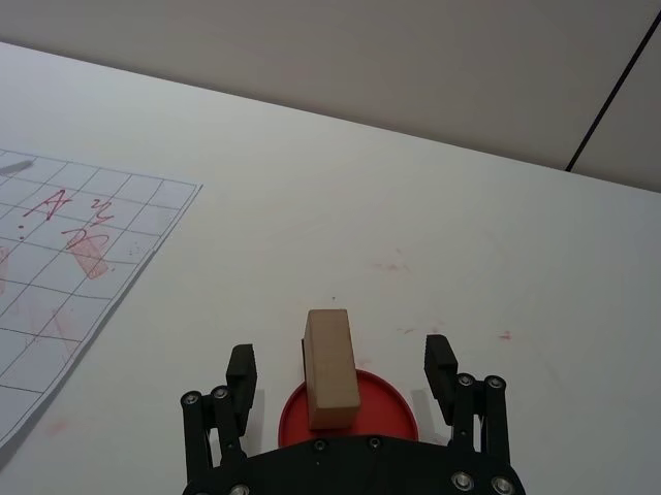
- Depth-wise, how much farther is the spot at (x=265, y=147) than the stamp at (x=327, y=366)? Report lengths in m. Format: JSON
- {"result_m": 0.183}
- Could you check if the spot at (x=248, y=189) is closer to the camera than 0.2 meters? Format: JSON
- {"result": false}
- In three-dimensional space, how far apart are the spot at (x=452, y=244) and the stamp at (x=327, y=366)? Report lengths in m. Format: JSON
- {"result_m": 0.162}
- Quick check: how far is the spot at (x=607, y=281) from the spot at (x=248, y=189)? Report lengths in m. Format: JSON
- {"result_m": 0.276}
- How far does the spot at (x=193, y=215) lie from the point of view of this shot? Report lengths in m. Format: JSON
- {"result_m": 0.285}
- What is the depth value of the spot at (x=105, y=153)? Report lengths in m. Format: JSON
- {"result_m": 0.323}
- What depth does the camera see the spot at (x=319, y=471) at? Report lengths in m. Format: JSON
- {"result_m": 0.101}
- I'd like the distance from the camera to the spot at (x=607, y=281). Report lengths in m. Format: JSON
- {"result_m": 0.293}
